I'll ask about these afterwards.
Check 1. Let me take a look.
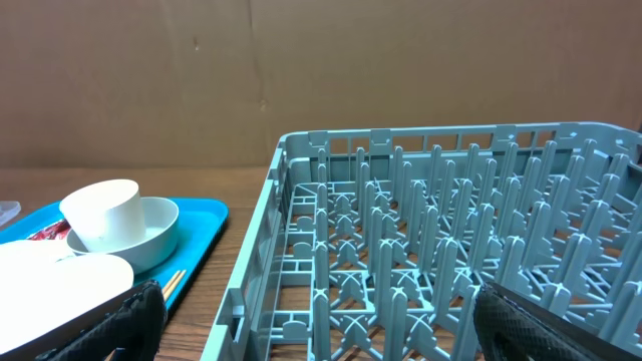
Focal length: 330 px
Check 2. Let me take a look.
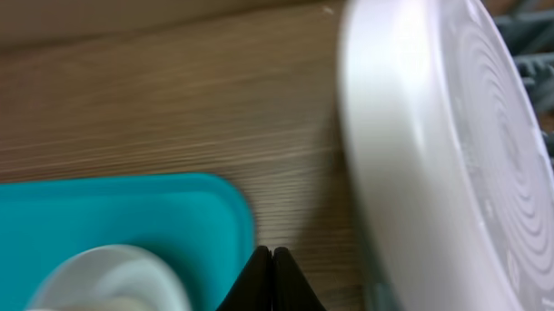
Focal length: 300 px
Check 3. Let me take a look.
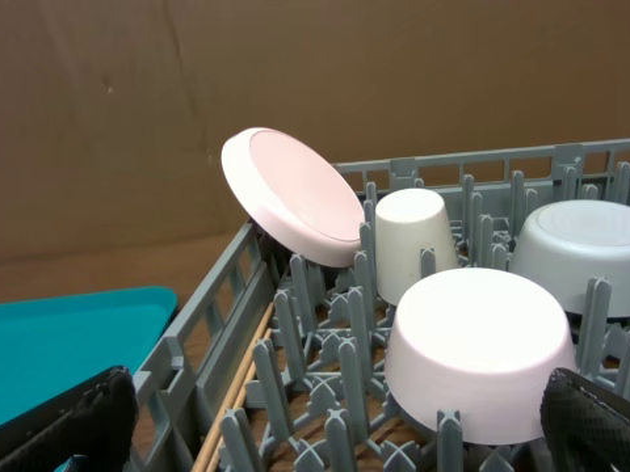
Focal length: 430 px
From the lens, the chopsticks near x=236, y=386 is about 315 millimeters away.
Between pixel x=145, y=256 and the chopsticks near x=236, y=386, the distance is 366 millimeters.
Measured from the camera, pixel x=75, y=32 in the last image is 532 millimeters away.
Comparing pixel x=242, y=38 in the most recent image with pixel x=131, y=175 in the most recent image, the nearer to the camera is pixel x=242, y=38 in the most recent image.
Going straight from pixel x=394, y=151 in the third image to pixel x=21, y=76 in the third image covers 494 millimeters.
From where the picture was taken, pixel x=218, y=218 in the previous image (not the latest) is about 254 millimeters away.
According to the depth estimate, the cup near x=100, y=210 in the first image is 341 millimeters from the camera.
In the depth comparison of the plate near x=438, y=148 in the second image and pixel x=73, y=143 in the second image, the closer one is the plate near x=438, y=148 in the second image.
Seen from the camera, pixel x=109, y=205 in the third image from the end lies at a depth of 348 millimeters.
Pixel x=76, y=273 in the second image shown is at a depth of 223 millimeters.
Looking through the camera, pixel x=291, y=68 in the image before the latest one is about 284 millimeters away.
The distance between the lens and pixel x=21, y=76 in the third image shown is 559 millimeters.
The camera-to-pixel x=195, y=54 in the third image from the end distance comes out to 564 millimeters.
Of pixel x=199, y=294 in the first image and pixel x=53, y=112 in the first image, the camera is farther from pixel x=53, y=112 in the first image.
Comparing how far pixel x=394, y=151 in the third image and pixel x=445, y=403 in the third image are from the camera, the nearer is pixel x=445, y=403 in the third image.
